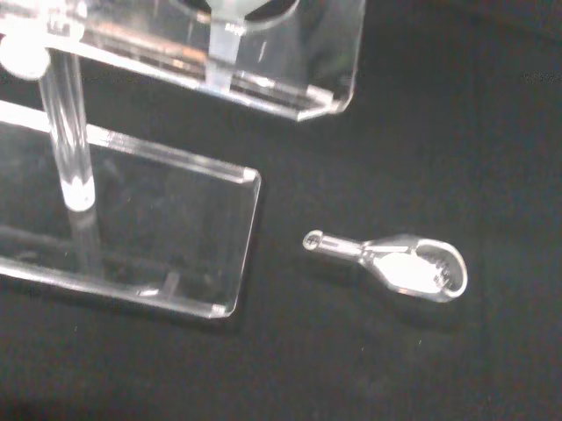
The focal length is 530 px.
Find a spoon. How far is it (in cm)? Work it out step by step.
Pixel: (409, 267)
Edges: (303, 239), (467, 278)
Span in the image = sqrt((467 - 303)^2 + (278 - 239)^2) = 169 px
Real span ≈ 10.4 cm
Depth = focal length * real span / span in the image = 530 * 10.4 / 169 = 32.6 cm
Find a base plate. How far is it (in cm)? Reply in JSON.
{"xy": [166, 232], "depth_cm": 31.3}
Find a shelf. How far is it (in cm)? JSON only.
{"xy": [299, 75], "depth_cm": 15.4}
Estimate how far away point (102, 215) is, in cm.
30.8
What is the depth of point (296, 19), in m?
0.161
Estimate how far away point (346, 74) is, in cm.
15.0
